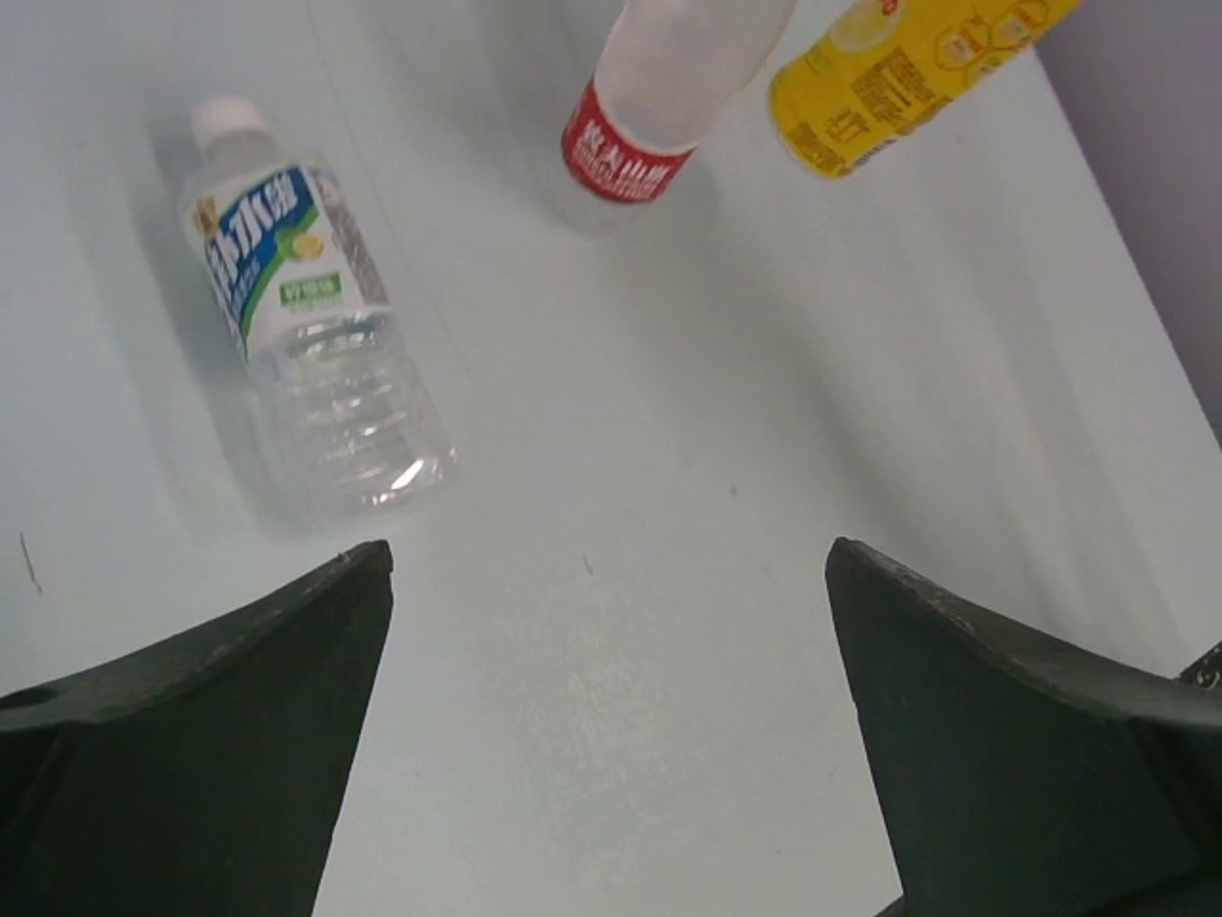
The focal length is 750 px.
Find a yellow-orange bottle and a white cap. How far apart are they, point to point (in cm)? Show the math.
Yellow-orange bottle: pixel (892, 62), depth ~ 35.4 cm
White cap: pixel (218, 115), depth ~ 32.6 cm
Gap in the image plane ~ 31.0 cm
Depth gap = 35.4 - 32.6 = 2.8 cm
Straight-line distance = sqrt(gap in the image plane**2 + depth gap**2) = sqrt(31.0**2 + 2.8**2) = 31.1 cm
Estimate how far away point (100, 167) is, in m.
0.343
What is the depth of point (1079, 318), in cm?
63.6
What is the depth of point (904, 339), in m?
0.538
